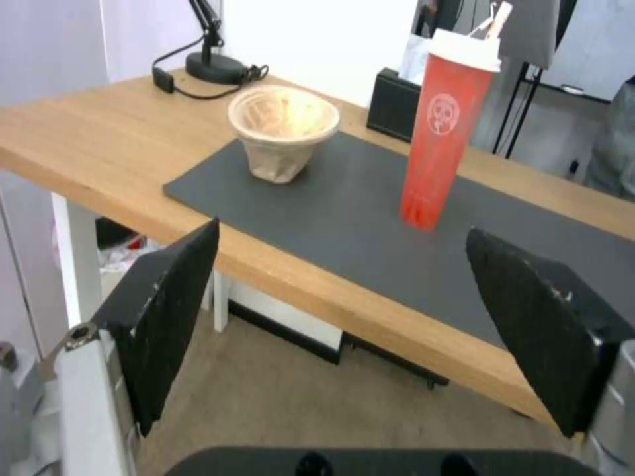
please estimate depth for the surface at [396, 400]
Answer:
Approximately 127.9 cm
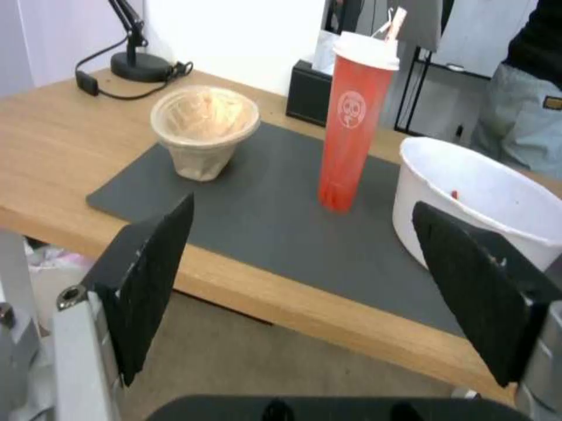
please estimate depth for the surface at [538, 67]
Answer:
Approximately 102.6 cm
